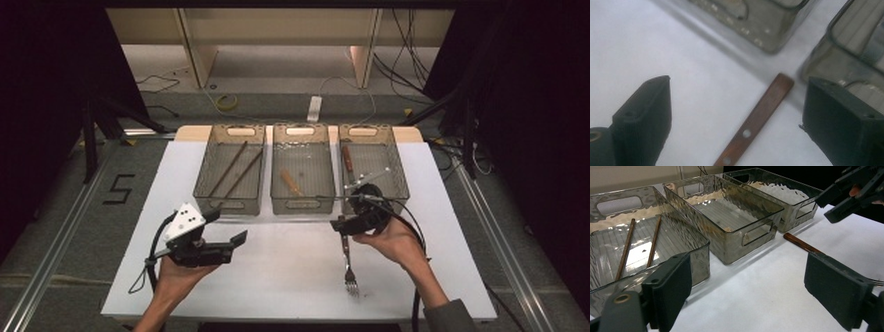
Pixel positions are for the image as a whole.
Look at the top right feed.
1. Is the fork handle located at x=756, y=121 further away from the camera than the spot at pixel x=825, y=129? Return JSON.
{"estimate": true}
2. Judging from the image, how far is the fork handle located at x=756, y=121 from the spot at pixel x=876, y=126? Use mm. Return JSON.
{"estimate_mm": 120}
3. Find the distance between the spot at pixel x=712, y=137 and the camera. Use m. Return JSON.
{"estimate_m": 0.191}
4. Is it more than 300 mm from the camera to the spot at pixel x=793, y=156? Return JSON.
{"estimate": false}
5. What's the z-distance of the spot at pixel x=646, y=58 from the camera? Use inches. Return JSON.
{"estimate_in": 8.2}
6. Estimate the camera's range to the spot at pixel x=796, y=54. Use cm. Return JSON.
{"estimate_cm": 21.3}
